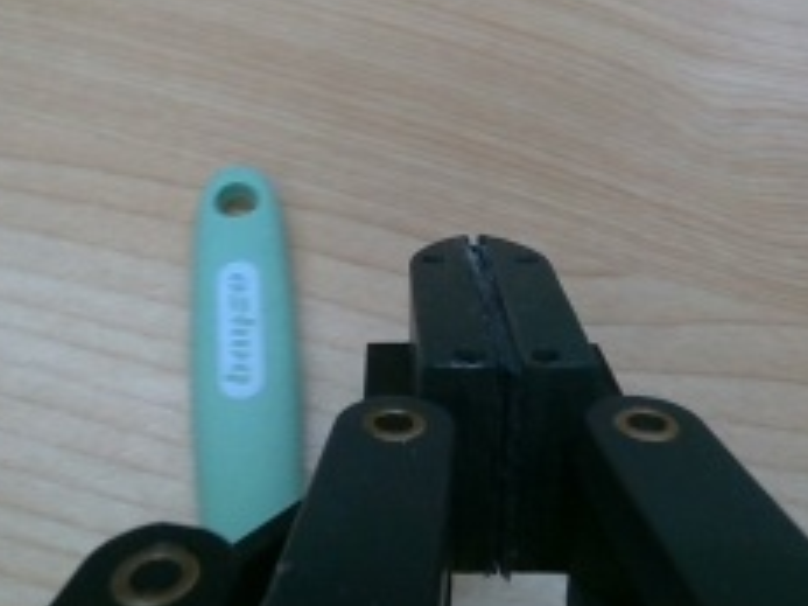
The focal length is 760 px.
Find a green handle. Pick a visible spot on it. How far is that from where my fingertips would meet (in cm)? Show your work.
Where the fingertips would meet: pixel (468, 296), depth: about 11.2 cm
Green handle: pixel (246, 387), depth: about 12.1 cm
Ahead = object depth - fingertip depth = 12.1 - 11.2 = 0.9 cm
Right of the fingertips: about -3.5 cm
Down from the fingertips: about 1.5 cm
Straight-line distance = sqrt(ahead^2 + right^2 + down^2) = sqrt(0.9^2 + (-3.5)^2 + 1.5^2) = 3.9 cm
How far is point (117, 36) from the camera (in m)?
0.166
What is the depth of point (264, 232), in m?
0.136
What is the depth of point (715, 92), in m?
0.170
